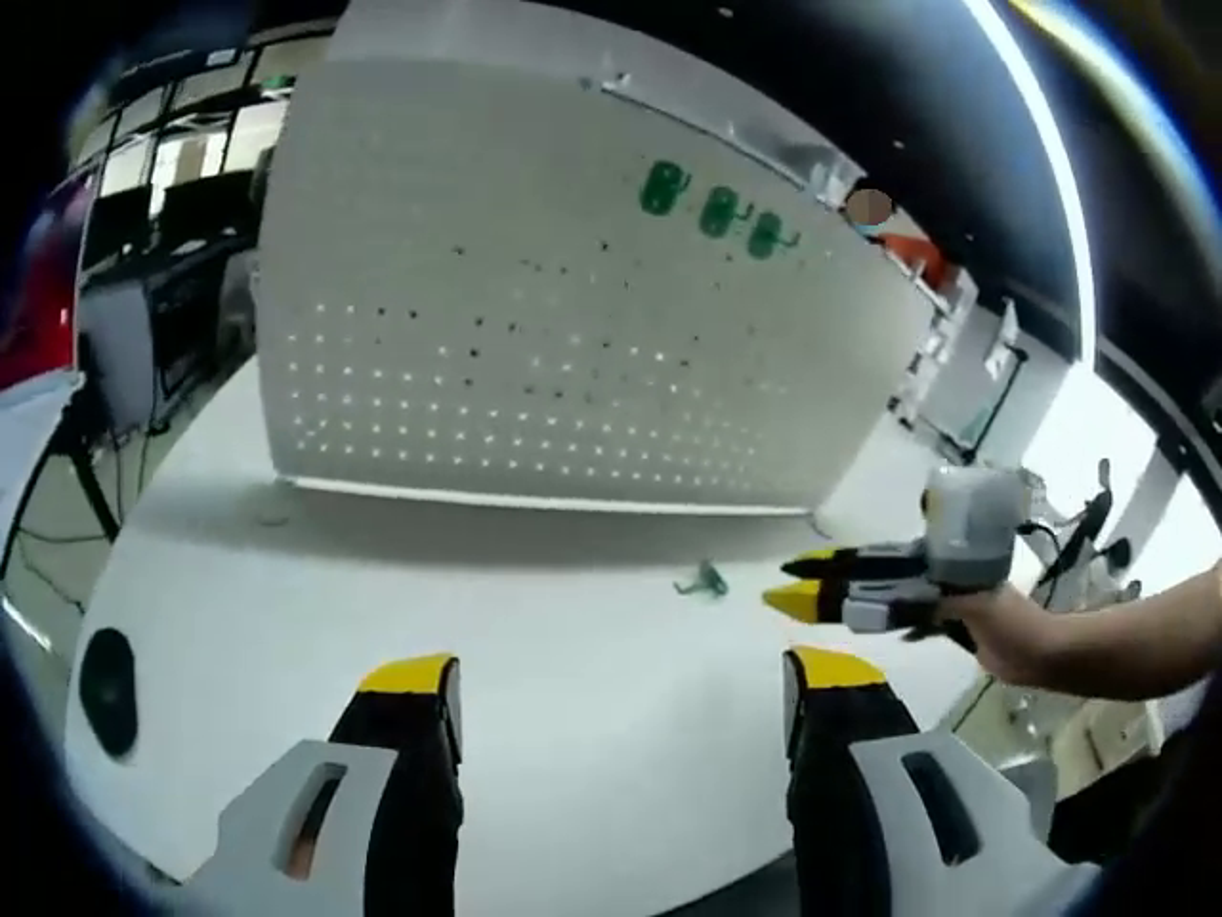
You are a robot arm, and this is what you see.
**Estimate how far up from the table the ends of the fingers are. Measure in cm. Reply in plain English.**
I'd estimate 16.9 centimetres.

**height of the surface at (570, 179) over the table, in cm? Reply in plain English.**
It's 30.2 centimetres up.

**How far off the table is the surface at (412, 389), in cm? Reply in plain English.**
It's 11.8 centimetres up.

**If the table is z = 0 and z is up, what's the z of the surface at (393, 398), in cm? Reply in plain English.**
It's 10.7 centimetres up.

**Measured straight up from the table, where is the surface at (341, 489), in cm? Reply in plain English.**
Its height is 0.0 centimetres.

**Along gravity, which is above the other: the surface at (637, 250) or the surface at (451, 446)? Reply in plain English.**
The surface at (637, 250) is higher.

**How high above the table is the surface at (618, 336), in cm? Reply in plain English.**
Its height is 18.9 centimetres.

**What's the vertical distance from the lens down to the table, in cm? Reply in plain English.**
It's 27.6 centimetres up.

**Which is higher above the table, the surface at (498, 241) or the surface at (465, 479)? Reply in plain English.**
The surface at (498, 241) is higher.

